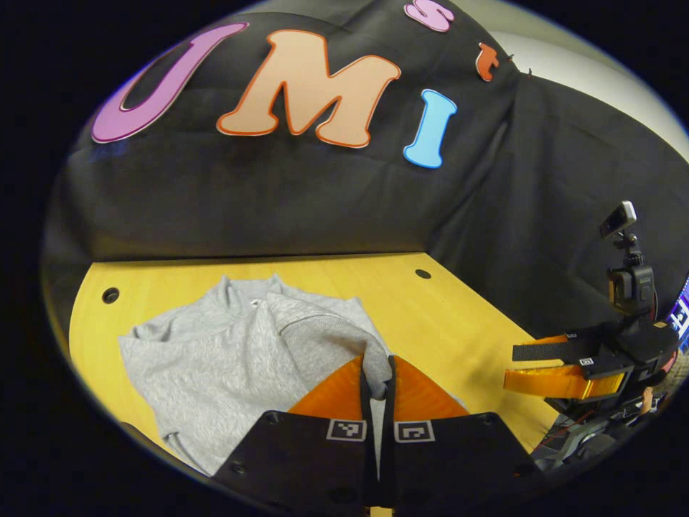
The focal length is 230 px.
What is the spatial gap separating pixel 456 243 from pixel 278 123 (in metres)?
0.680

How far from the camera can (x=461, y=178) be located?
1.742 ft

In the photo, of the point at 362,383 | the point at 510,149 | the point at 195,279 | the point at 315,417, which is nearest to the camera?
the point at 315,417

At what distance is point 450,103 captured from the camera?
39.6 cm

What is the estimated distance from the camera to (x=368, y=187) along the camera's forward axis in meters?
0.500

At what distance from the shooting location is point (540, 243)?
20.75 inches

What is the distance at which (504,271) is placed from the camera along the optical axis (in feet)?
2.065

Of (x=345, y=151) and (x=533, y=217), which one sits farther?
(x=533, y=217)

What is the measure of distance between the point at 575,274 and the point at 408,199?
584 millimetres

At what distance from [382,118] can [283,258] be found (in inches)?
16.78

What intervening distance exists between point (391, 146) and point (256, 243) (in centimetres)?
39.3

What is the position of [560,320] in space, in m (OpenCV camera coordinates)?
(0.661, 0.224, 0.452)

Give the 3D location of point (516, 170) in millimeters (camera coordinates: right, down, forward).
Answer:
(515, -320, 513)

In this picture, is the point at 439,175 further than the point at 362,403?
Yes

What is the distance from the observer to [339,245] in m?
0.580

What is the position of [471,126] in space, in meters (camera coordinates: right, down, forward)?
(0.318, -0.409, 0.449)

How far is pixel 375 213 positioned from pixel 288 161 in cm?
25.0

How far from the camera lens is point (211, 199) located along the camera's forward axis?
0.401m

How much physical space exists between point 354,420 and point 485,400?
1.001 feet

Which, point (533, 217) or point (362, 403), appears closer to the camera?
point (362, 403)

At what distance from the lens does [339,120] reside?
1.261 ft

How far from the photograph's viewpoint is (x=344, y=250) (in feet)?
1.946

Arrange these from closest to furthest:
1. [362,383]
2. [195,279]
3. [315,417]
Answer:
[315,417]
[362,383]
[195,279]
